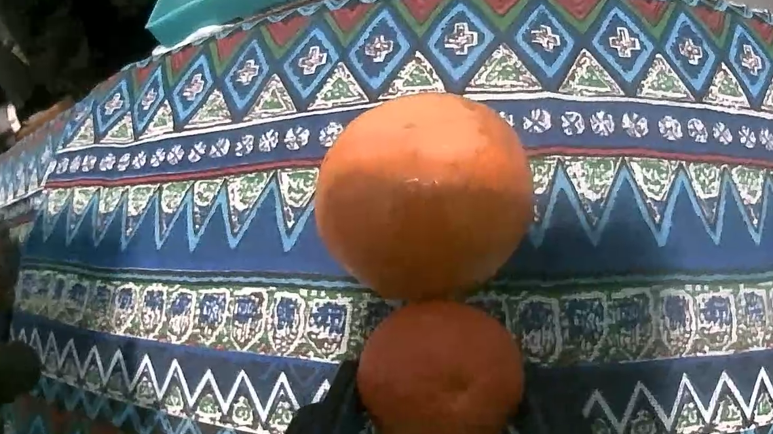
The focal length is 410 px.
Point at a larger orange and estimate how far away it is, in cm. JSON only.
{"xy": [422, 196], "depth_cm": 9.7}
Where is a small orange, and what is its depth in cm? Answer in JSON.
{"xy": [442, 378], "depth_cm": 9.2}
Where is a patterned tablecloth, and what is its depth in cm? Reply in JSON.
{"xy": [652, 215], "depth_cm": 13.9}
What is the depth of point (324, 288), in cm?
14.8
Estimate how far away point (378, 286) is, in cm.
11.3
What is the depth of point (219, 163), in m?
0.167
